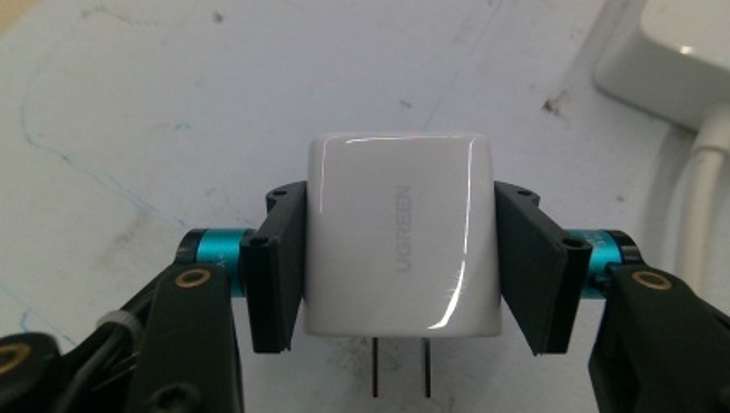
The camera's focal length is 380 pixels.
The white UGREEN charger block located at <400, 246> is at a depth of 93 mm.
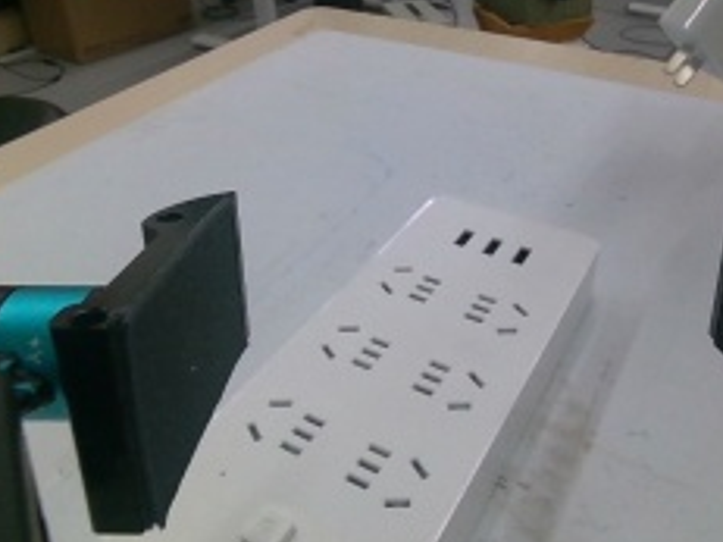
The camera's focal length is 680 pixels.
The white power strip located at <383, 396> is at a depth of 238 mm.
